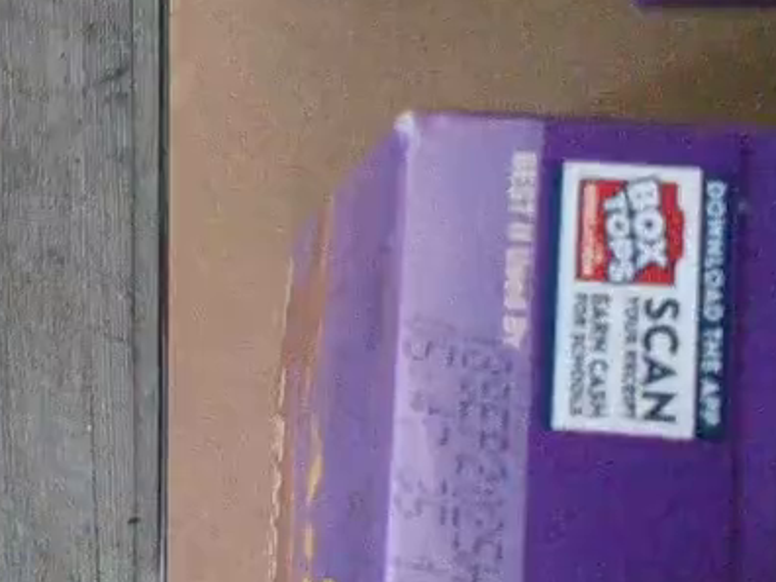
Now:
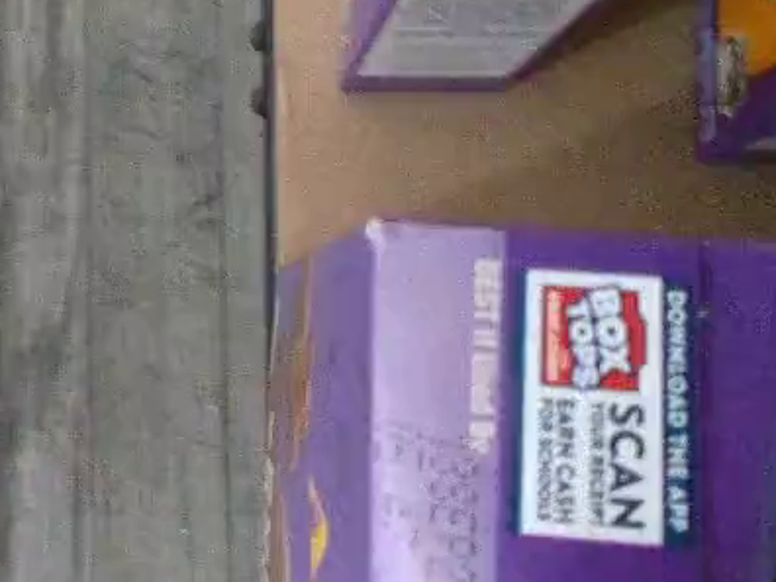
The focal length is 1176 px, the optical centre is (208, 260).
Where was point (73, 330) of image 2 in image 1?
out of view
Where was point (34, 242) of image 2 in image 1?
out of view
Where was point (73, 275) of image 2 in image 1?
out of view
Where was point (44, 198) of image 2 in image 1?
out of view
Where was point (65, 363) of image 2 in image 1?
out of view
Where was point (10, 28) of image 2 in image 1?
out of view
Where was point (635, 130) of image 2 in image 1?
out of view
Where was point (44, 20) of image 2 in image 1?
out of view
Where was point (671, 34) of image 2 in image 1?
out of view
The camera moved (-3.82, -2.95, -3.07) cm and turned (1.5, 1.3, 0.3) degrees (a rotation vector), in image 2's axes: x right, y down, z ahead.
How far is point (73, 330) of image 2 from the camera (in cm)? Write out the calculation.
Match in image 1: out of view, so can't triangulate
Estimated depth ≈ 41.2 cm
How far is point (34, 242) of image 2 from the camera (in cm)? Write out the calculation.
Match in image 1: out of view, so can't triangulate
Estimated depth ≈ 41.3 cm
